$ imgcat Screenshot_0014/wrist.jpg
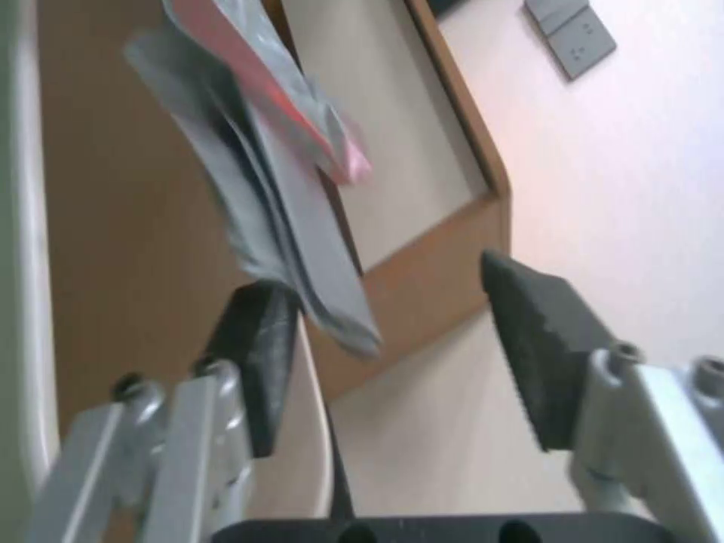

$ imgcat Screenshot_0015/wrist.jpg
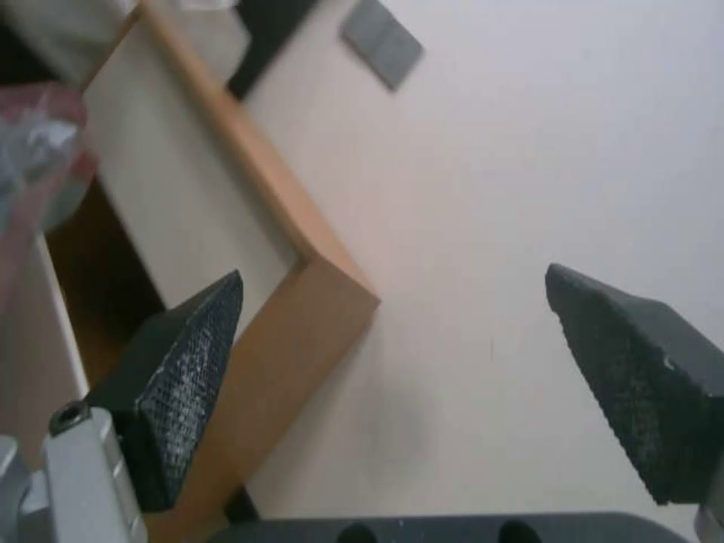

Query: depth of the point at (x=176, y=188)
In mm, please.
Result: 442 mm
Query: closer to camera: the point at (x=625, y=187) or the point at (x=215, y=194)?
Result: The point at (x=215, y=194)
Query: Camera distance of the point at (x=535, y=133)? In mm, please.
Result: 666 mm
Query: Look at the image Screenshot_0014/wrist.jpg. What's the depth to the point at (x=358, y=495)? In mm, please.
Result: 688 mm
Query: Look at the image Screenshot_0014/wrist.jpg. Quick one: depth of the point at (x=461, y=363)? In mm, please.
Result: 663 mm
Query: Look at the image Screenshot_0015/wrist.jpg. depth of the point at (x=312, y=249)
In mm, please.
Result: 379 mm
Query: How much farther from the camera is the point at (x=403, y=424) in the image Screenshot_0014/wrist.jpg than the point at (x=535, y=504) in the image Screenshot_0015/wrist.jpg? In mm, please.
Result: 96 mm
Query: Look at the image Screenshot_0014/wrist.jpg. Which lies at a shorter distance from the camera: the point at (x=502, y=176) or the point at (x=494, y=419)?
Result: The point at (x=502, y=176)
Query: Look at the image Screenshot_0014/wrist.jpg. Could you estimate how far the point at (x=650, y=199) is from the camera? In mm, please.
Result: 605 mm
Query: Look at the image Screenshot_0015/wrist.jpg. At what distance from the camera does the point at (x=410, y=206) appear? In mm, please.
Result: 703 mm
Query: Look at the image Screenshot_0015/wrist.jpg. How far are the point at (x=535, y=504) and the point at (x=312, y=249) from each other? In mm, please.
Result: 492 mm
